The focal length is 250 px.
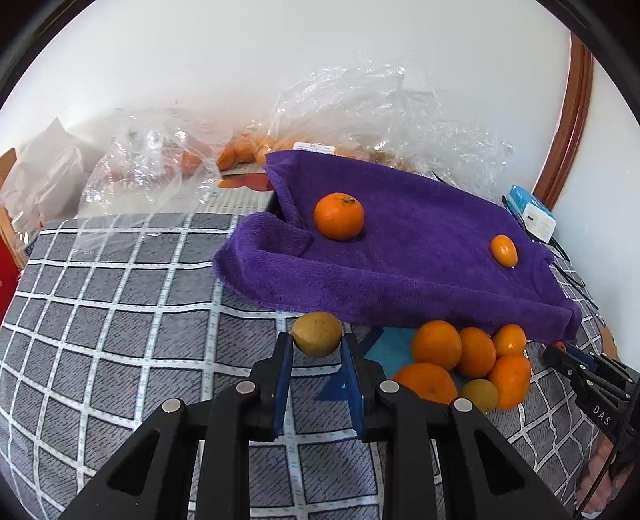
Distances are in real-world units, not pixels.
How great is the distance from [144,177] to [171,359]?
0.660 feet

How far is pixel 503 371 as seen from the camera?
115 mm

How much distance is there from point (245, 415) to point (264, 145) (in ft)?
1.09

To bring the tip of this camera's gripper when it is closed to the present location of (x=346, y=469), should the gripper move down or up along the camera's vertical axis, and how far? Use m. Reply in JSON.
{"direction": "down", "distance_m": 0.059}

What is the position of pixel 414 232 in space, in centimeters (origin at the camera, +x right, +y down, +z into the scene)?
(10.2, -4.6, 24.0)

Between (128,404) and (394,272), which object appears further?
(394,272)

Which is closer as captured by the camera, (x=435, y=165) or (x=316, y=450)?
(x=316, y=450)

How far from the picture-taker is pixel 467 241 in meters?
0.25

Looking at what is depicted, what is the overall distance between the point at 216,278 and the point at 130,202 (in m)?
0.14

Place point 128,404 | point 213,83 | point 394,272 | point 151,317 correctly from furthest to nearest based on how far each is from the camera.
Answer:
1. point 213,83
2. point 394,272
3. point 151,317
4. point 128,404

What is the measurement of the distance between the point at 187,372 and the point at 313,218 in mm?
169

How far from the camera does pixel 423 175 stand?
305 millimetres

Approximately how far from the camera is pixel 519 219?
33.3 centimetres

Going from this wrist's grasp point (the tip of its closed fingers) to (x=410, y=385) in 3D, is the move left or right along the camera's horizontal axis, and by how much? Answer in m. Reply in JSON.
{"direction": "right", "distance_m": 0.046}

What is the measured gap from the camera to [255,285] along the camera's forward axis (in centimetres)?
14.8

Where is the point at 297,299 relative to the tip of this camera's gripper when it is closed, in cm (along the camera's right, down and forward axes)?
(-1.1, -2.2, 1.7)

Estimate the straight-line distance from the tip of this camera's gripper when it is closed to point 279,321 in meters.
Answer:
0.03

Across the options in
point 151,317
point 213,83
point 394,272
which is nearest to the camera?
point 151,317

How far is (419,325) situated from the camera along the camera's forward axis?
0.513 ft

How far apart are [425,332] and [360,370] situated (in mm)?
66

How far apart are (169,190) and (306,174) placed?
152 millimetres

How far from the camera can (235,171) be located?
0.993 feet

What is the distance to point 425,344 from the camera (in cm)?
12.8

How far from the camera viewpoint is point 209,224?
0.20 metres

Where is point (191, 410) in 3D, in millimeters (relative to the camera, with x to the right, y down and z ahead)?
(-41, 44, 65)

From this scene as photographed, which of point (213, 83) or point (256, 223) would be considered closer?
point (256, 223)

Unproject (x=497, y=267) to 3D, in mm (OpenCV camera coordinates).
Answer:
(208, -12, 226)
